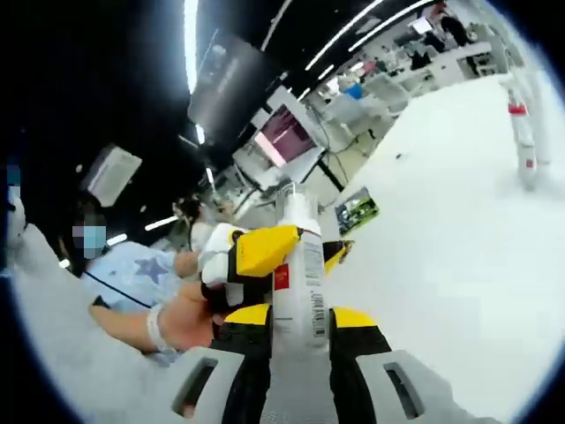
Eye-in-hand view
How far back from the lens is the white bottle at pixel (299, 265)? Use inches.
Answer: 4.0 in.
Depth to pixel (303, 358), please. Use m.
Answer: 0.086 m.
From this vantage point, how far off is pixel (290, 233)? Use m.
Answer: 0.100 m.
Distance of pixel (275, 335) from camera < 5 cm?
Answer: No.
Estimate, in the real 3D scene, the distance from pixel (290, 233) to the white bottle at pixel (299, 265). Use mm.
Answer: 19 mm.
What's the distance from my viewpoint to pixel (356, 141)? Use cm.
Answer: 282.1 cm.
